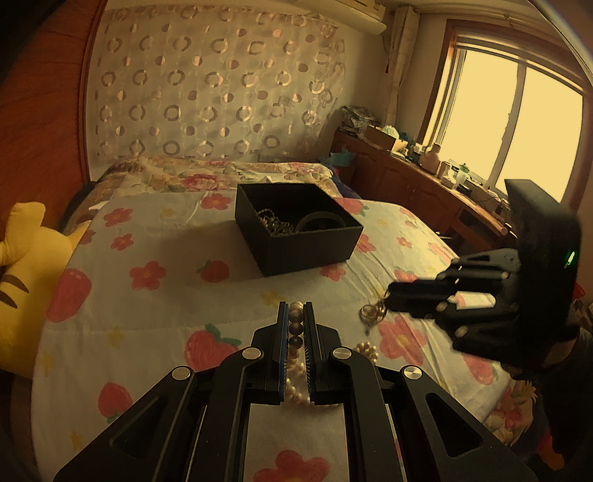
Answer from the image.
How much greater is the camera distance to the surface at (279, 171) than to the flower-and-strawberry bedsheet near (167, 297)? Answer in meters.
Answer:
1.12 m
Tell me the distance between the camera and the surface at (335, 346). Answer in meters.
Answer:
0.08 m
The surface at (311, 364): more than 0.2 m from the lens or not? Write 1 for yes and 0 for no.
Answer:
0
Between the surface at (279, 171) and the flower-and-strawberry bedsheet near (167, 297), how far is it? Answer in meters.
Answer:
1.24 m
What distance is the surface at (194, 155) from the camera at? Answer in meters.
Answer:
1.78 m
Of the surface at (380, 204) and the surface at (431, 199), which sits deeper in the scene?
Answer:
the surface at (431, 199)
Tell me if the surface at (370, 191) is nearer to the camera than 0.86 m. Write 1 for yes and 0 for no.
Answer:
0
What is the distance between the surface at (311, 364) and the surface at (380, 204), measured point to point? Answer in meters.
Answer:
0.51 m
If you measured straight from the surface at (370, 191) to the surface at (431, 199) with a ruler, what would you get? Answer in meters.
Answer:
0.60 m
